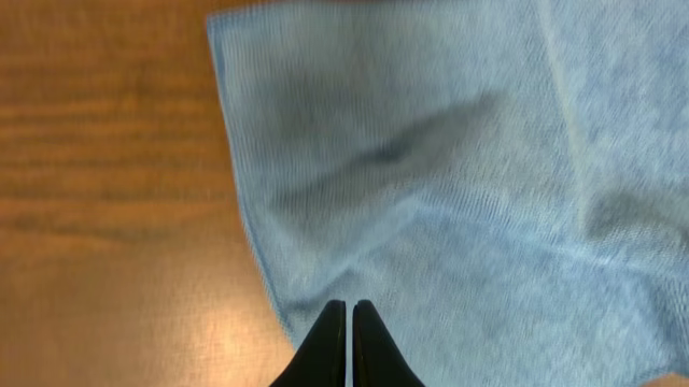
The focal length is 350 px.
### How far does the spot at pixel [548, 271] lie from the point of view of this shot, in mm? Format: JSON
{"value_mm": 198}

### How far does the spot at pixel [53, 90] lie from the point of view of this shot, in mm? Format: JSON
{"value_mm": 156}

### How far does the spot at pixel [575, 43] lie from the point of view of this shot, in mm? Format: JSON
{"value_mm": 192}

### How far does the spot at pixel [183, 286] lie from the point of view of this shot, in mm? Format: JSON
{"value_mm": 169}

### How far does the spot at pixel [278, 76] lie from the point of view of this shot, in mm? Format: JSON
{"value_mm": 170}

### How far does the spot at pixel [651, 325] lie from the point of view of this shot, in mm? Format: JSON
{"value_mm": 210}

